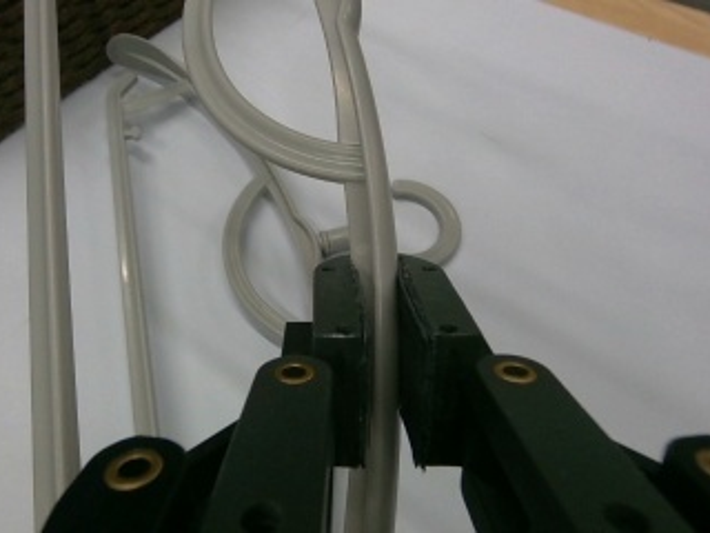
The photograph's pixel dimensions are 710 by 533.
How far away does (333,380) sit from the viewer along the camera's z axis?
0.07 metres

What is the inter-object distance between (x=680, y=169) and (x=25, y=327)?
386 mm

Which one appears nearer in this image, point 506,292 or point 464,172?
point 506,292

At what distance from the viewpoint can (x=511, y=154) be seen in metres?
0.31

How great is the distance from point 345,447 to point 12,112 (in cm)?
35.2

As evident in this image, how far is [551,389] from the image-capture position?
0.07m

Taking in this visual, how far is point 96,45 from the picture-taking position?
336 millimetres

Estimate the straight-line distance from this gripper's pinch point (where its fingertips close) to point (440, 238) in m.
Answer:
0.17

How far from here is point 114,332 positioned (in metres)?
0.24

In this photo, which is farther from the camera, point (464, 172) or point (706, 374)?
point (464, 172)

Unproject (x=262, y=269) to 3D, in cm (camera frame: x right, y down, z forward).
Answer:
(-5.1, 0.2, 26.3)

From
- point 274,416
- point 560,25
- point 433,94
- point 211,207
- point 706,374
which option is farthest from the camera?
point 560,25

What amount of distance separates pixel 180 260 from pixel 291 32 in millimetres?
219

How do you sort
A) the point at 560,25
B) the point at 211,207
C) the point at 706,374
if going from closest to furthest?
the point at 706,374
the point at 211,207
the point at 560,25

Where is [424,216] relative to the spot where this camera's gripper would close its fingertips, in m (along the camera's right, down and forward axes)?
(0.037, -0.036, 0.171)

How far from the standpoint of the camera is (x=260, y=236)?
0.902ft

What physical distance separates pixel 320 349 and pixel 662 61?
39.3cm

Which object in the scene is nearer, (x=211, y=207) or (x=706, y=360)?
(x=706, y=360)

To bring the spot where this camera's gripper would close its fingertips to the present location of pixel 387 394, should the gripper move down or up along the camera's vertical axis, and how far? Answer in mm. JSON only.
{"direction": "down", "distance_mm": 18}

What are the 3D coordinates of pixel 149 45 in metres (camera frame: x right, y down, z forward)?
(-0.146, -0.157, 0.335)

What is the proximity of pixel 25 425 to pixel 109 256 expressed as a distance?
0.314 feet

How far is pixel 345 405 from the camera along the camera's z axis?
78 mm

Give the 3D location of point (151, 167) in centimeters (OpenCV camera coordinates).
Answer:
(-13.1, -6.3, 30.3)

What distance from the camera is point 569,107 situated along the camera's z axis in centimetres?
33.1

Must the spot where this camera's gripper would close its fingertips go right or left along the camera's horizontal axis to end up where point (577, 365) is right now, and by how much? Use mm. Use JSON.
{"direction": "right", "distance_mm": 104}

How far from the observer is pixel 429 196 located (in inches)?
11.24

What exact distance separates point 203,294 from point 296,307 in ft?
0.17
